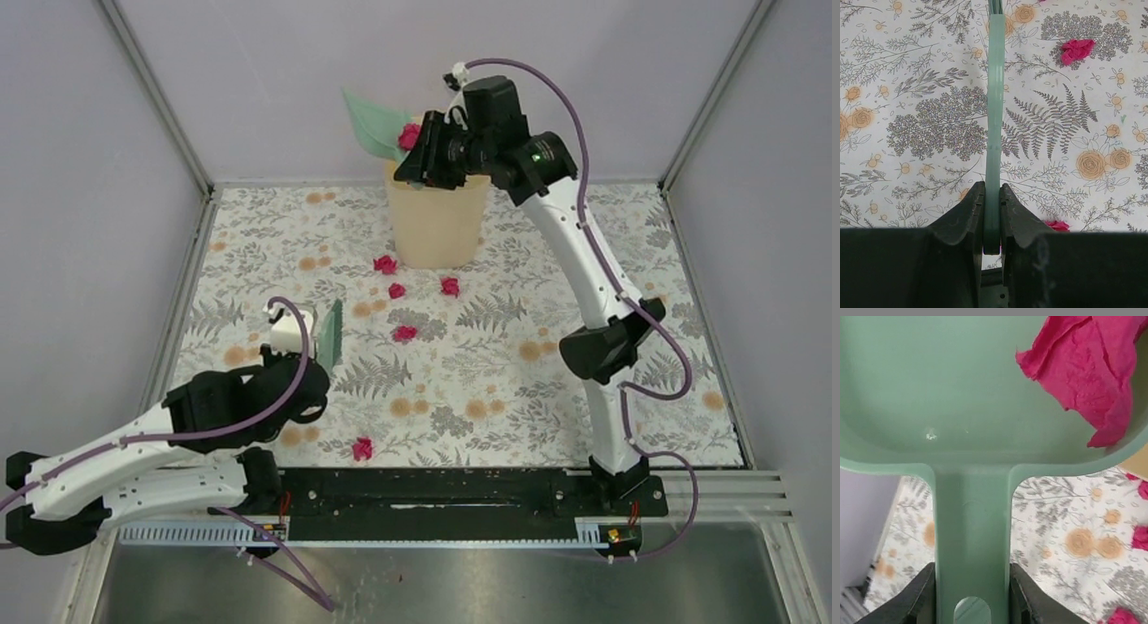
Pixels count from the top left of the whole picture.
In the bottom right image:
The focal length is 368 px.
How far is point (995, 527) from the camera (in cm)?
12.2
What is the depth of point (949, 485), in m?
0.123
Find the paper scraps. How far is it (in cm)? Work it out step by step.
Position in the image: (1094, 355)
Edge pixels: (1033, 342), (1134, 372)
Apparent size = sqrt((1134 - 1033)^2 + (372 - 342)^2) = 105 px
Actual size ≈ 3.7 cm
Distance = focal length * actual size / apparent size = 368 * 3.7 / 105 = 13.0 cm
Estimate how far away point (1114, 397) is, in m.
0.124
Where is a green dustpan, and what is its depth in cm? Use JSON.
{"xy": [954, 397], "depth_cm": 14.5}
